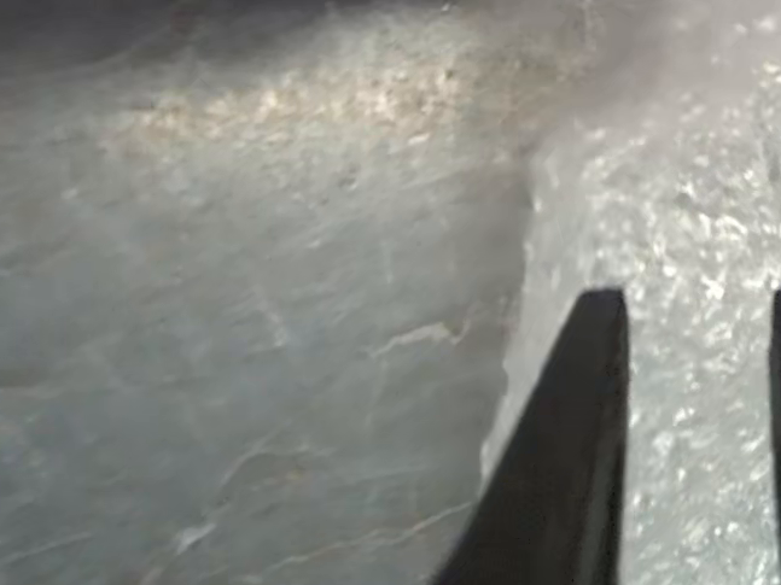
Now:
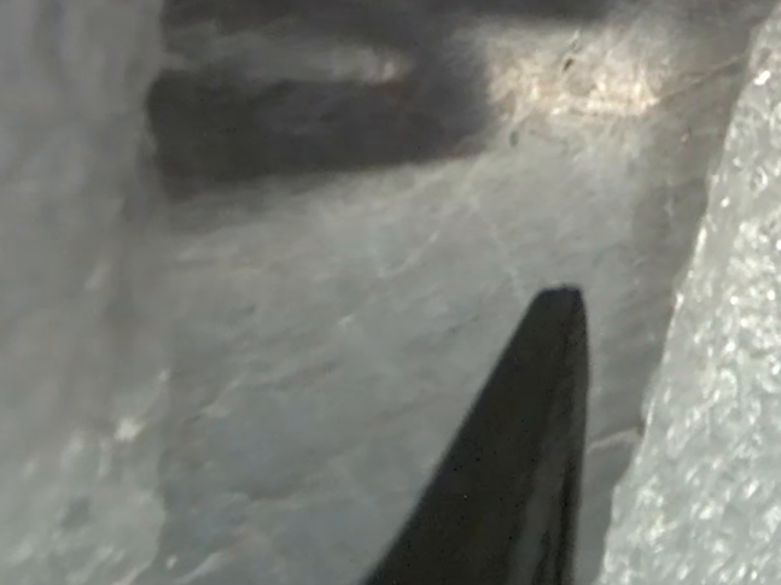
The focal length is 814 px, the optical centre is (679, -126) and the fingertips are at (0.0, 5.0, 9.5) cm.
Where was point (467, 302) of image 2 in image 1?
[214, 177]
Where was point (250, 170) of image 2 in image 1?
out of view
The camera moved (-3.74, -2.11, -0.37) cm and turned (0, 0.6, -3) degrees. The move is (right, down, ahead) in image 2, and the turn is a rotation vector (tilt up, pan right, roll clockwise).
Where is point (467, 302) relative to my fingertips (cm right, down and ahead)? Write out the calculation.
In image 1: (214, 177)
Lens distortion: small
With the camera's turn undone = (214, 177) rotated by (0, -0.6, 3) degrees = (187, 154)
Shift in x = 187 - 467 = -280 px
Pixels from centre = 187 - 679 = -492 px
Depth = (focal length · move right - pixels from centre · move ahead) / shift = (814 · (-3.74) - (-492) · (-0.37)) / (-280) = (-3044.36 - 182.04) / (-280) = -3226.4 / (-280) = 11.5 cm
Right of the camera ≈ -3.0 cm
Down from the camera ≈ 5.7 cm
From the fingertips = (right, down, depth) - fingertips = (-3.0, 5.7, 11.5) - (0.0, 5.0, 9.5) = (-3.0, 0.7, 2.0) cm
Is that point where the fingertips would close? maybe
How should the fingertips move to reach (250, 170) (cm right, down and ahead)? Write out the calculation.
In image 1: out of view, so can't triangulate
Estimated depth ≈ 9.5 cm
Right of the camera ≈ -5.0 cm
Down from the camera ≈ 3.2 cm
From the fingertips = (right, down, depth) - fingertips = (-5.0, 3.2, 9.5) - (0.0, 5.0, 9.5) = (-5.0, -1.8, 0.0) cm
Is that point where the fingertips would close? no
